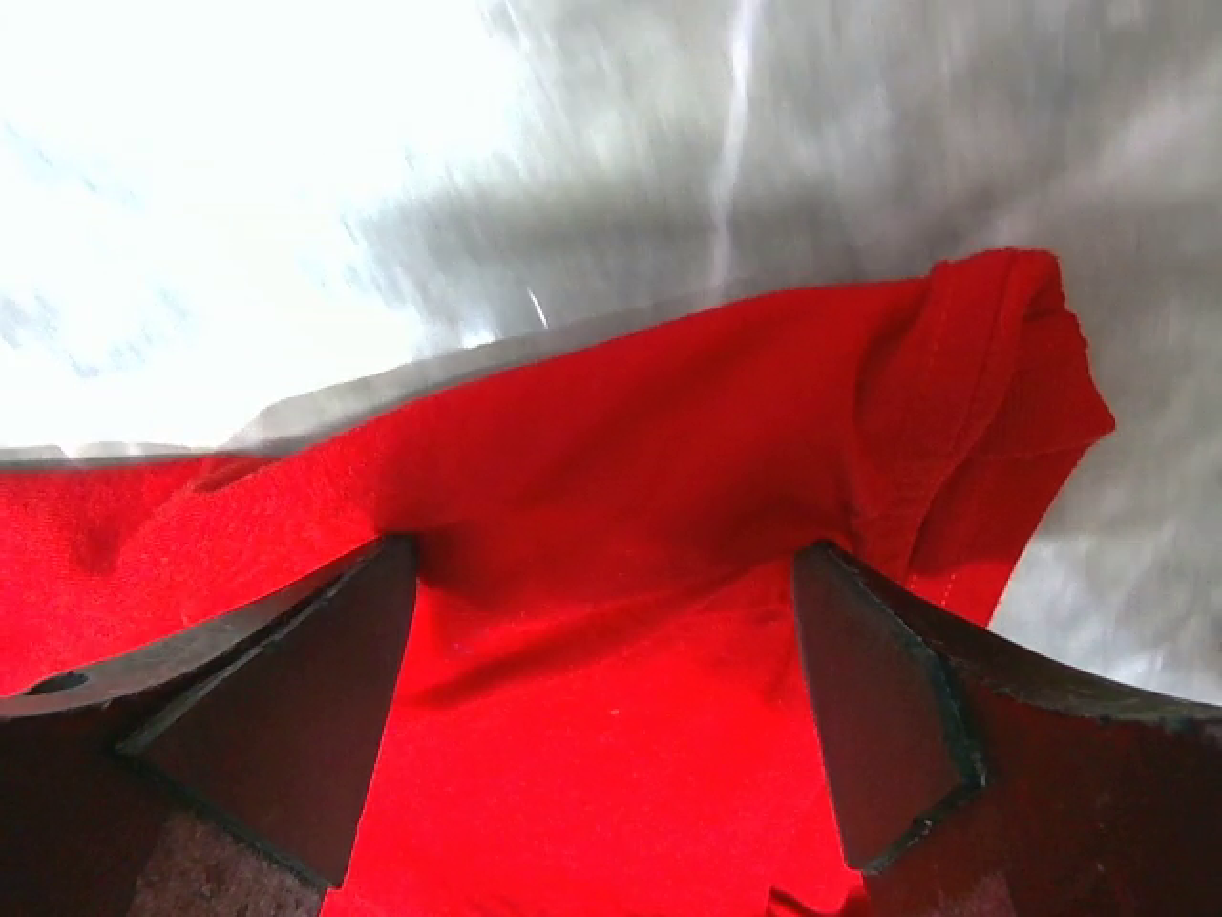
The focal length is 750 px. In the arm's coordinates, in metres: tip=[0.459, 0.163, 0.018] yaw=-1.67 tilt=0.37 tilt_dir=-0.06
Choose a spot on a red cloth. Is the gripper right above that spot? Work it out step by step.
Red cloth: at (600, 749)
Going straight down, the gripper lands at: (599, 547)
Error right in the picture ≈ -0.001 m
Error up in the picture ≈ -0.050 m
Picture right, in the arm's axes = (cos(yaw), sin(yaw)) = (cos(-1.67), sin(-1.67)) = (-0.099, -0.995)
Picture up, in the arm's axes = (-sin(yaw), cos(yaw)) = (0.995, -0.099)
Move = error right * picture right + error up * picture up = -0.001 * (-0.099, -0.995) + (-0.050) * (0.995, -0.099) = (-0.050, 0.006) m
New position = tip + move = (0.459, 0.163) + (-0.050, 0.006) = (0.409, 0.169) m
Distance to move = sqrt((-0.050)^2 + 0.006^2) = 0.050 m
Lined up (within 0.02 m)? 0.050 >= 0.02, so no
